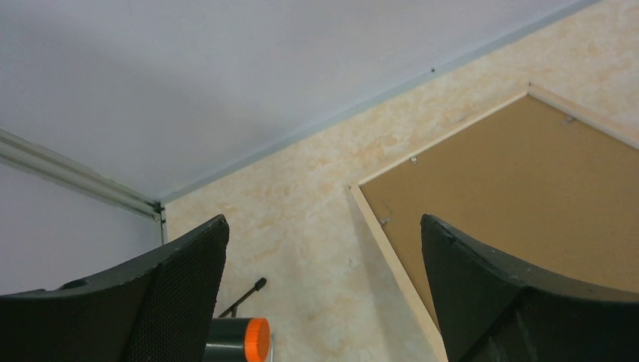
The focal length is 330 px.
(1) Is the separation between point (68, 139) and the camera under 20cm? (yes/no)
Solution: No
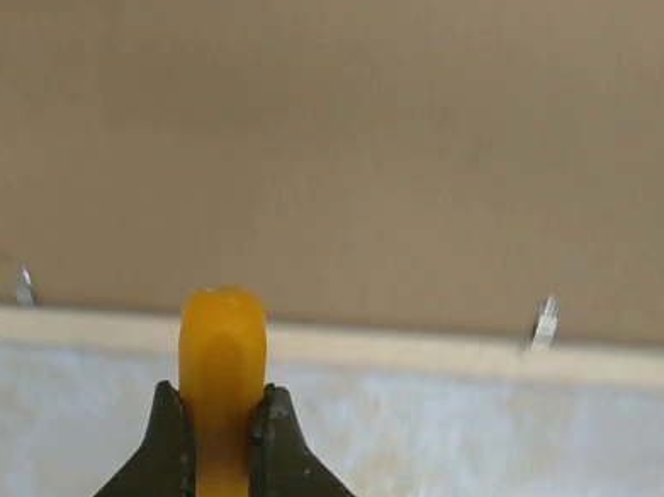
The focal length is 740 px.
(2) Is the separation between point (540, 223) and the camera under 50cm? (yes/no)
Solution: Yes
